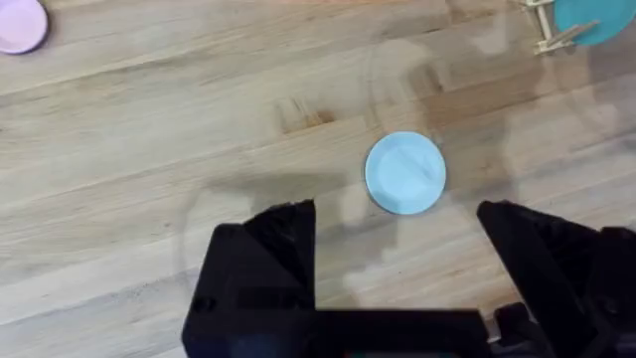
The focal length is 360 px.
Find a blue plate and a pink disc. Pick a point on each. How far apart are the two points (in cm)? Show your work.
Blue plate: pixel (404, 168), depth ≈ 50.3 cm
Pink disc: pixel (23, 14), depth ≈ 45.5 cm
Gap in the image plane ≈ 52.8 cm
Depth gap = 50.3 − 45.5 = 4.8 cm
Total distance = √(gap in the image plane² + depth gap²) = √(52.8² + 4.8²) = 53.0 cm
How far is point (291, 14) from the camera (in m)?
0.499
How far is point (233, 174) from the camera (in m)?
0.481
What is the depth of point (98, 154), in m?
0.463
